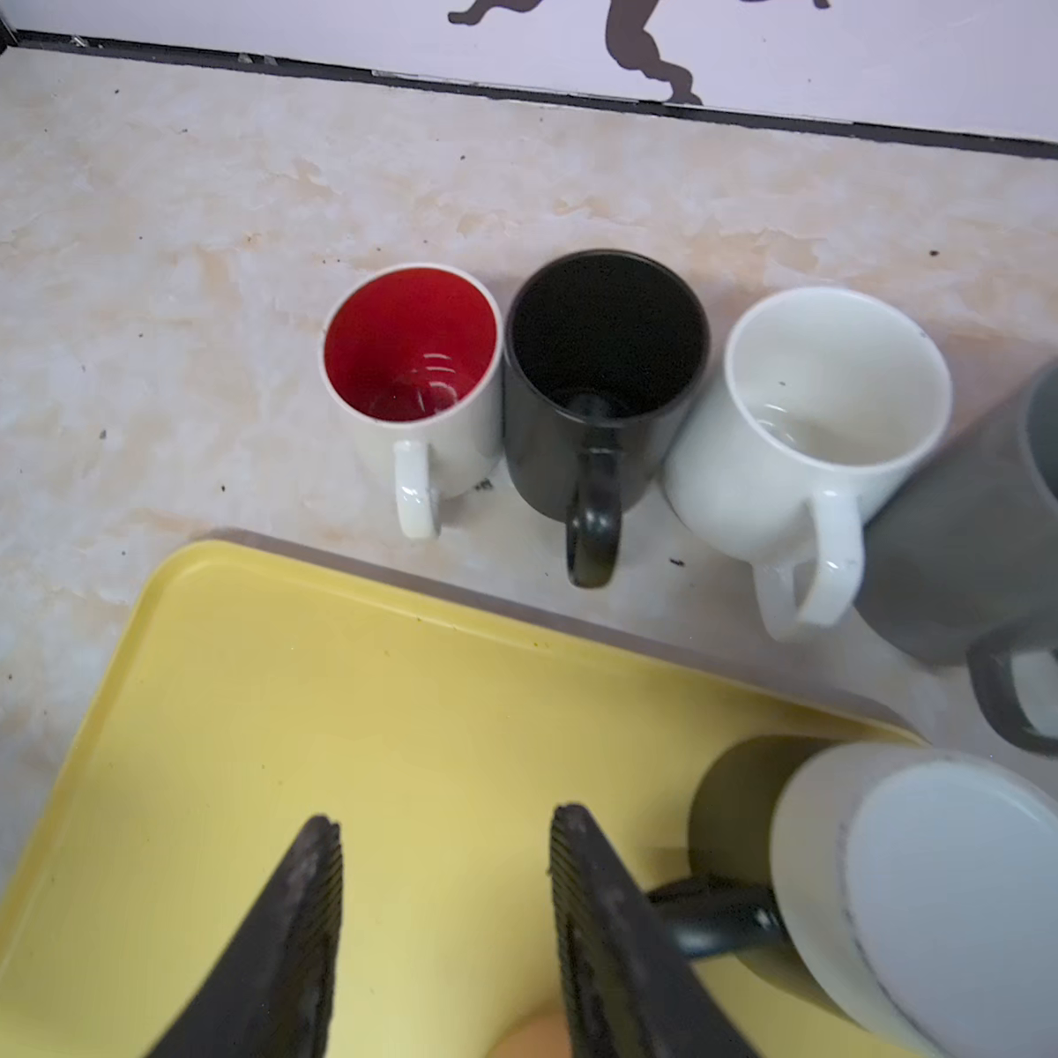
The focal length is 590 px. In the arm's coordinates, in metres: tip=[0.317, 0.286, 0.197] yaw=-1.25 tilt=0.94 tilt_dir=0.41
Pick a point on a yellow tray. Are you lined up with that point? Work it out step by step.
Yellow tray: pixel (300, 692)
Going straight down, the gripper lands at: (490, 829)
Gap right in the image ≈ -0.089 m
Gap up in the image ≈ 0.056 m
Image right, in the arm's axes = (cos(yaw), sin(yaw)) = (cos(-1.25), sin(-1.25)) = (0.315, -0.949)
Image up, in the arm's axes = (-sin(yaw), cos(yaw)) = (0.949, 0.315)
Move = gap right * image right + gap up * image up = -0.089 * (0.315, -0.949) + 0.056 * (0.949, 0.315) = (0.025, 0.102) m
Target = tip + move = (0.317, 0.286) + (0.025, 0.102) = (0.342, 0.388) m
Distance to move = sqrt(0.025^2 + 0.102^2) = 0.105 m
Lined up (within 0.02 m)? 0.105 >= 0.02, so no
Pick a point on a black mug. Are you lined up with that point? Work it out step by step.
Black mug: pixel (605, 346)
Going straight down, the gripper lands at: (490, 829)
Gap right in the image ≈ 0.068 m
Gap up in the image ≈ 0.196 m
Image right, in the arm's axes = (cos(yaw), sin(yaw)) = (cos(-1.25), sin(-1.25)) = (0.315, -0.949)
Image up, in the arm's axes = (-sin(yaw), cos(yaw)) = (0.949, 0.315)
Move = gap right * image right + gap up * image up = 0.068 * (0.315, -0.949) + 0.196 * (0.949, 0.315) = (0.207, -0.003) m
Target = tip + move = (0.317, 0.286) + (0.207, -0.003) = (0.524, 0.283) m
Distance to move = sqrt(0.207^2 + (-0.003)^2) = 0.207 m
Lined up (within 0.02 m)? 0.207 >= 0.02, so no
